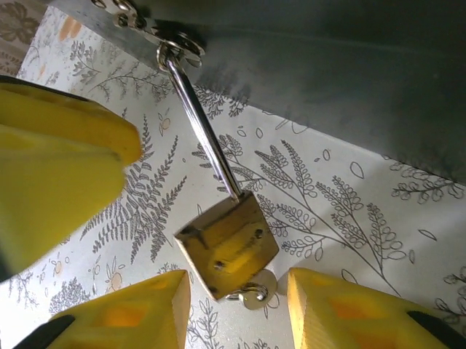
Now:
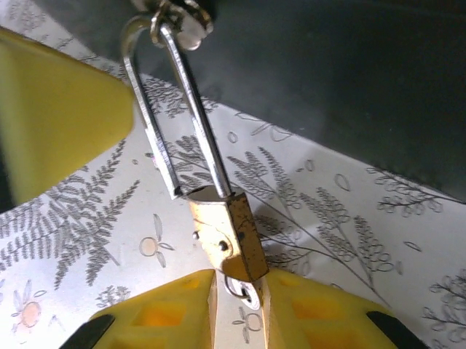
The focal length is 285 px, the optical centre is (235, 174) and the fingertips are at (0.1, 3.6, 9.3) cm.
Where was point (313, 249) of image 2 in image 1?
[326, 236]
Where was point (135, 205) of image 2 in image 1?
[183, 197]
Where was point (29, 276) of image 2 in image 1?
[115, 253]
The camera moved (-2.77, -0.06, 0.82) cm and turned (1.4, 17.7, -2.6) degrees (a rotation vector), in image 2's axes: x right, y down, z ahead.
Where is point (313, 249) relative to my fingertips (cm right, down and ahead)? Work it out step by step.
Match in image 1: (326, 236)
Lens distortion: small
Corrected for the turn = (326, 236) rotated by (-1.4, -17.7, 2.6) degrees = (232, 242)
Disparity in x = 232 - 313 = -81 px
Pixels from centre = 232 - 235 = -3 px
Depth = (focal length * move right - pixels from centre * move ahead) / disparity = (285 * (-2.77) - (-3) * 0.82) / (-81) = (-789.45 - (-2.46)) / (-81) = -786.99 / (-81) = 9.7 cm
Right of the camera = (x - centre x) * depth / focal length = (313 - 235) * 9.7 / 285 = 2.7 cm
Down from the camera = (y - centre y) * depth / focal length = (249 - 174) * 9.7 / 285 = 2.6 cm
Offset = (right, down, depth) - fingertips = (2.7, 2.6, 9.7) - (0.1, 3.6, 9.3) = (2.6, -1.0, 0.4) cm
Between the fingers? maybe
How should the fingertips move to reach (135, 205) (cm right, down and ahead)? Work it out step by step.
Match in image 1: (183, 197)
Lens distortion: small
Corrected for the turn = (183, 197) rotated by (-1.4, -17.7, 2.6) degrees = (82, 202)
Disparity in x = 82 - 135 = -53 px
Pixels from centre = 82 - 235 = -153 px
Depth = (focal length * move right - pixels from centre * move ahead) / disparity = (285 * (-2.77) - (-153) * 0.82) / (-53) = (-789.45 - (-125.46)) / (-53) = -663.99 / (-53) = 12.5 cm
Right of the camera = (x - centre x) * depth / focal length = (135 - 235) * 12.5 / 285 = -4.4 cm
Down from the camera = (y - centre y) * depth / focal length = (205 - 174) * 12.5 / 285 = 1.4 cm
Offset = (right, down, depth) - fingertips = (-4.4, 1.4, 12.5) - (0.1, 3.6, 9.3) = (-4.5, -2.2, 3.2) cm
Between the fingers? no
